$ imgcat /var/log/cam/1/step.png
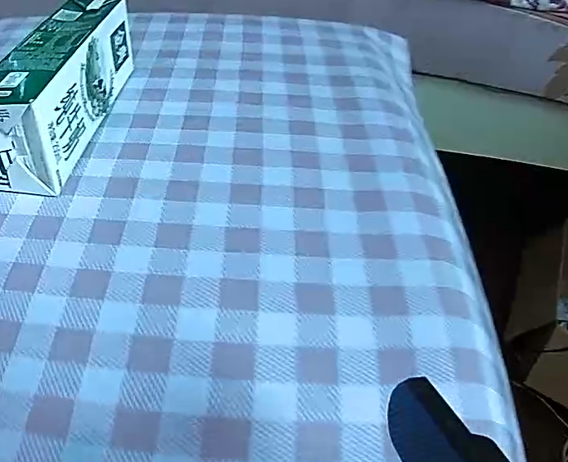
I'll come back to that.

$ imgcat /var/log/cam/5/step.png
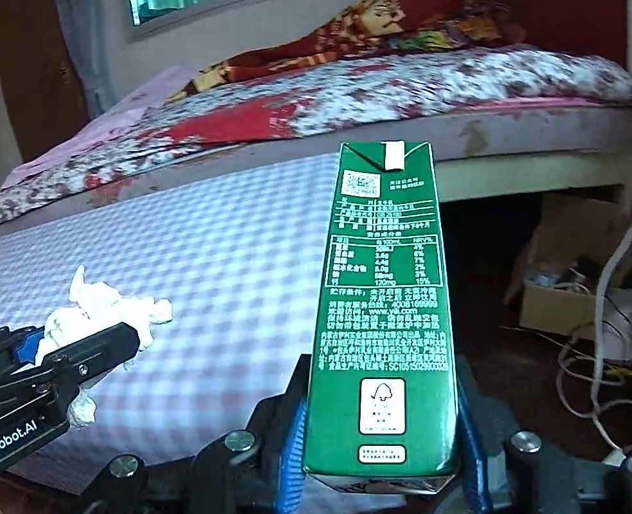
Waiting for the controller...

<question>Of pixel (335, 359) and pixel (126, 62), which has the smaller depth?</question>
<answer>pixel (335, 359)</answer>
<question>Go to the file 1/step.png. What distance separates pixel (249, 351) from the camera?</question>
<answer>17.2 centimeters</answer>
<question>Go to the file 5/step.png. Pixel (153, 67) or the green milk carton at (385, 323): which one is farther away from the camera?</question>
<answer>pixel (153, 67)</answer>
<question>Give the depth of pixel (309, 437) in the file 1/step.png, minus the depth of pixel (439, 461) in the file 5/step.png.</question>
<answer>7.0 centimeters</answer>
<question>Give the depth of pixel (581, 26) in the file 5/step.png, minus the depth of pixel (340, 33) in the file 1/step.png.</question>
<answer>39.7 centimeters</answer>
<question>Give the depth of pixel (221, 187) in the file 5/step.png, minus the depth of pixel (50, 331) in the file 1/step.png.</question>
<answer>51.9 centimeters</answer>
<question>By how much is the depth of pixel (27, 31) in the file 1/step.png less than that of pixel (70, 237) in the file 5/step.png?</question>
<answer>35.4 centimeters</answer>
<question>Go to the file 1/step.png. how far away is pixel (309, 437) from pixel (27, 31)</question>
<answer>37.5 centimeters</answer>
